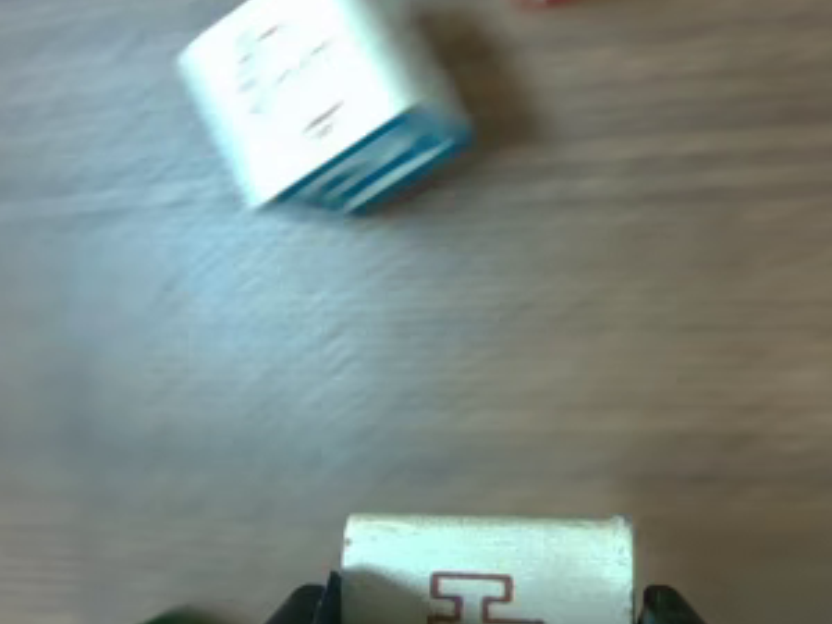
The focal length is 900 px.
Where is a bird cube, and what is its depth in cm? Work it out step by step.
Position in the image: (312, 76)
Edge pixels: (229, 157), (413, 34)
Span in pixels = sqrt((413 - 229)^2 + (157 - 34)^2) = 221 px
Real span ≈ 3.5 cm
Depth = focal length * real span / span in pixels = 900 * 3.5 / 221 = 14.3 cm
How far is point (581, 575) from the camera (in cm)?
8.9
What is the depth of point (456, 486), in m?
0.163
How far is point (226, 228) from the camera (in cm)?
17.7
